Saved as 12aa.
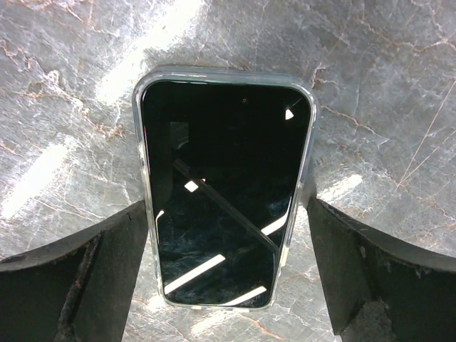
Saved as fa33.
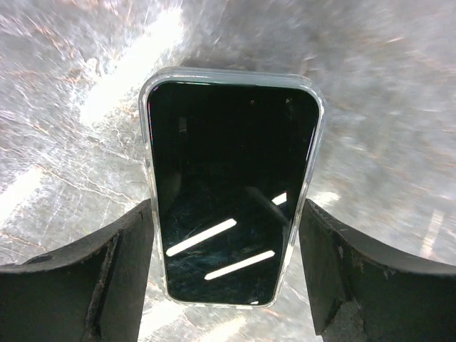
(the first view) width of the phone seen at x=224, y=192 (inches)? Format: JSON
{"estimate_in": 3.1}
